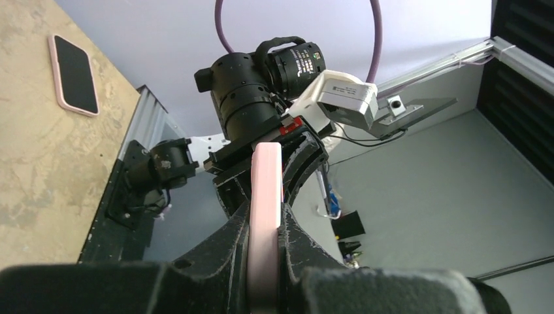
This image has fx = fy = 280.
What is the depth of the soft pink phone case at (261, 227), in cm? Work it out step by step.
Physical span ≈ 1.0 cm
Edge pixels: (250, 227), (278, 228)
Span in the image = √((278 - 250)² + (228 - 227)²) = 28 px
Depth = focal length × physical span / span in the image = 280 × 1.0 / 28 = 10.0 cm
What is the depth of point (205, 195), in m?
0.85
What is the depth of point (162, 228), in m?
0.61
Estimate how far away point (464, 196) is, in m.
2.69
